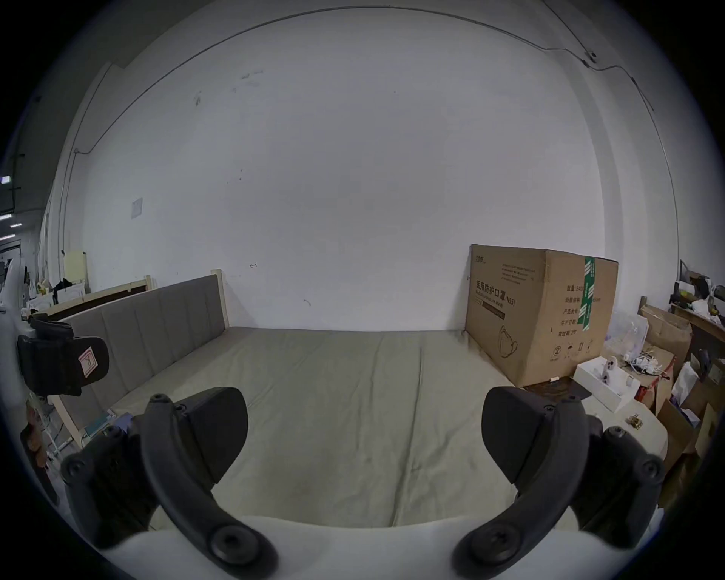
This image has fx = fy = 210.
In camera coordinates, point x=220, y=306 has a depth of 115.7 centimeters.
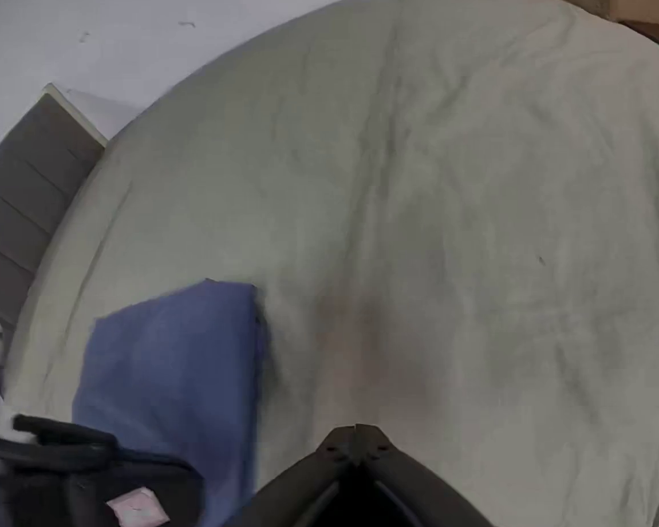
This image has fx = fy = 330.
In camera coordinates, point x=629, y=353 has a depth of 12.4 centimeters.
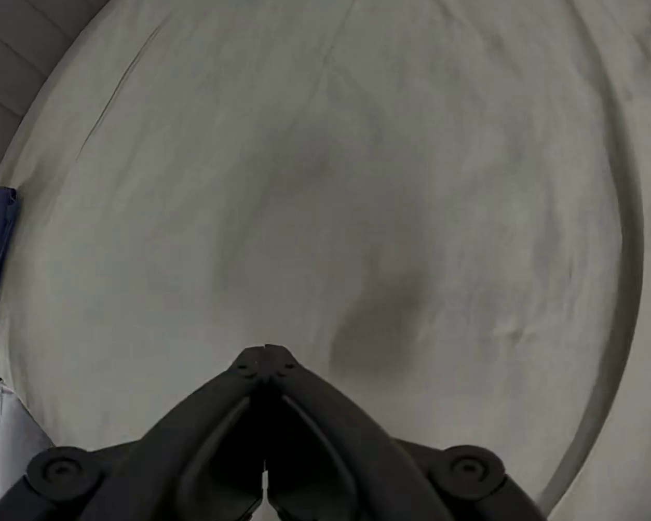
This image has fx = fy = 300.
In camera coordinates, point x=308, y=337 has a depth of 14.2 centimeters.
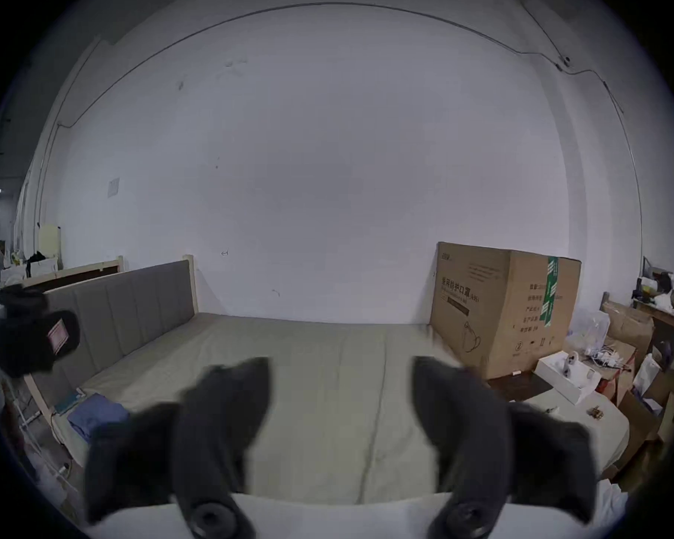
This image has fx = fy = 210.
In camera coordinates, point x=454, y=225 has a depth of 110.9 centimeters.
